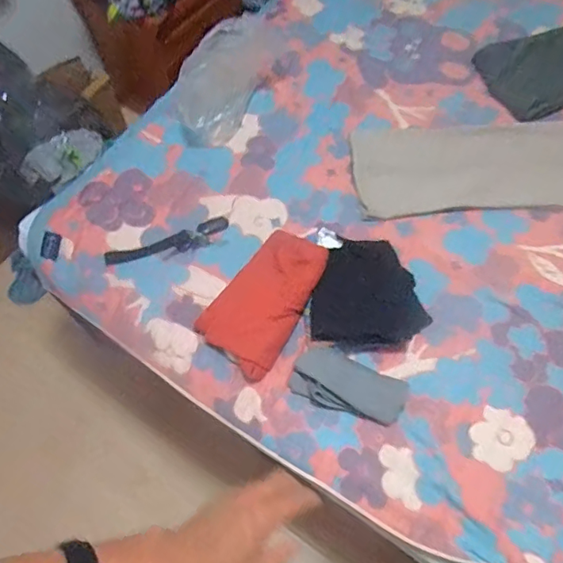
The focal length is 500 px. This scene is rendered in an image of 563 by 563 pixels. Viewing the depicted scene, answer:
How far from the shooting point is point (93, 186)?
100.6 centimetres

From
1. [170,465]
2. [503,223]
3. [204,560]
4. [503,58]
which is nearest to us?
[204,560]

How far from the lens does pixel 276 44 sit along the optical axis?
46.60 inches

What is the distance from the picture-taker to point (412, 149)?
108.2cm

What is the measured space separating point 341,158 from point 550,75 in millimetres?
527

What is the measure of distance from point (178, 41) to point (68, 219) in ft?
2.627

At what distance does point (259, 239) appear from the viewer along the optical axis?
0.998 meters

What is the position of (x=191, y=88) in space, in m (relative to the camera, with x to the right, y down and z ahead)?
(-0.198, -0.425, 1.103)

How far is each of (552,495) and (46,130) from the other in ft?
4.837

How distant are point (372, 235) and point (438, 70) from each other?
490 mm

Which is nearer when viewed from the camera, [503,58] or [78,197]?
[78,197]

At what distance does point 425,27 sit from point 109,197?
88.8 cm

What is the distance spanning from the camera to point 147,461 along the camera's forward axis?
1.554 meters

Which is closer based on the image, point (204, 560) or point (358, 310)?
point (204, 560)

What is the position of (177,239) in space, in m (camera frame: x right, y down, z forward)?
(-0.204, -0.083, 0.980)

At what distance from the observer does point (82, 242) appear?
944 millimetres

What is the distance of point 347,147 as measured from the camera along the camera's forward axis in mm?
1080

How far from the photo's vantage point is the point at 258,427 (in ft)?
2.697

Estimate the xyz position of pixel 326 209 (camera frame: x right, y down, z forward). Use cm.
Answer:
(9.1, -14.5, 101.4)

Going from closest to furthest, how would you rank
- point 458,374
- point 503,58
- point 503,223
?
1. point 458,374
2. point 503,223
3. point 503,58

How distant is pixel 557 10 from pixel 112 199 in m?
1.158

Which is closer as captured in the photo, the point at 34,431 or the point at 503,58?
the point at 503,58

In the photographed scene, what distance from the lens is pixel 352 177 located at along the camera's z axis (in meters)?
1.043
